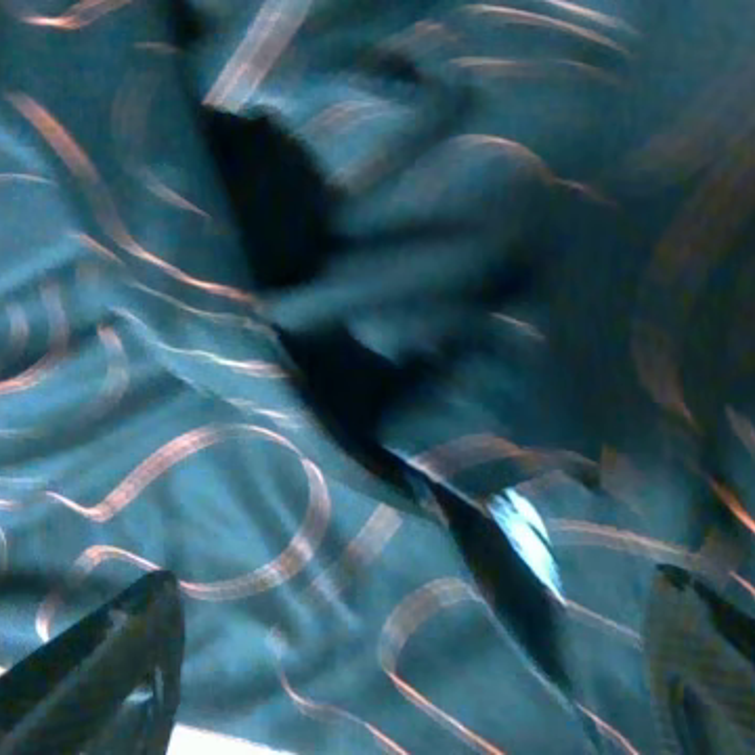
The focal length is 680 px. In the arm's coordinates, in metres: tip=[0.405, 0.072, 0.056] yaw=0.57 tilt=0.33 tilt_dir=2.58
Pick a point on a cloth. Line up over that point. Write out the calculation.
Cloth: at (198, 252)
Spot straight below the gripper: (450, 484)
Offset right in the image ≈ -0.060 m
Offset up in the image ≈ 0.054 m
Image right, in the arm's axes = (cos(yaw), sin(yaw)) = (cos(0.57), sin(0.57)) = (0.842, 0.540)
Image up, in the arm's axes = (-sin(yaw), cos(yaw)) = (-0.540, 0.842)
Move = offset right × image right + offset up × image up = -0.060 × (0.842, 0.540) + 0.054 × (-0.540, 0.842) = (-0.080, 0.013) m
Goal = tip + move = (0.405, 0.072) + (-0.080, 0.013) = (0.325, 0.085) m
Distance to move = √((-0.080)² + 0.013²) = 0.081 m
Already lined up (within 0.02 m)? 0.081 ≥ 0.02, so no
